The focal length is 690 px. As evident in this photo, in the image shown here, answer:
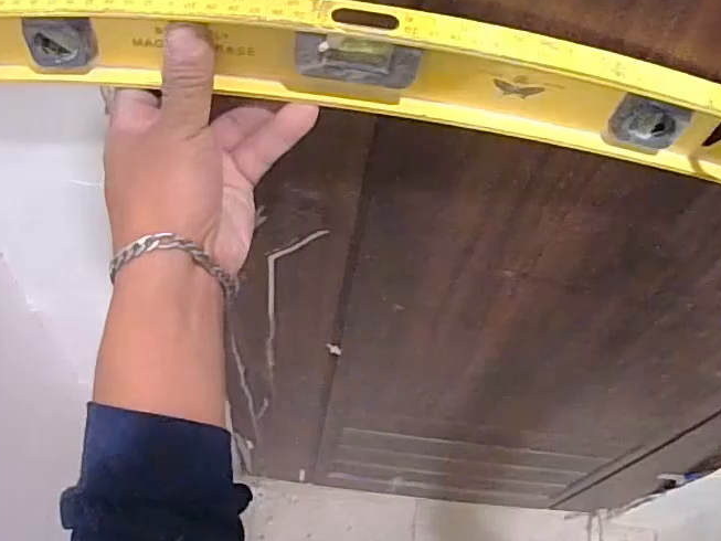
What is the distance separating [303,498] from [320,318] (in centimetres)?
69.4

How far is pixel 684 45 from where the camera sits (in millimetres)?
297

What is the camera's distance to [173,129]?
297 mm

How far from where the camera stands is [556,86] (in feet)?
1.03

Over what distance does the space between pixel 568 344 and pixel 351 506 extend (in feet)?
2.46

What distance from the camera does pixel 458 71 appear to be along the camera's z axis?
1.037ft

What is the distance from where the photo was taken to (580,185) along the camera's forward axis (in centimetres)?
40.3

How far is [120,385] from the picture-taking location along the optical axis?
275 millimetres

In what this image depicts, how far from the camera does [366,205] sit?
1.482ft

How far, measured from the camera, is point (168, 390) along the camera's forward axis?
0.915ft

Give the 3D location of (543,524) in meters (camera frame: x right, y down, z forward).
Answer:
(0.351, 0.493, 1.231)

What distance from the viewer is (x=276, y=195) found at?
0.45 meters

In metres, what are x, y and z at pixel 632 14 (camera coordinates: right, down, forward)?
(0.124, -0.124, 0.289)

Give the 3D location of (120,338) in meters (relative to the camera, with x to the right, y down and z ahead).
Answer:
(-0.103, 0.027, 0.280)
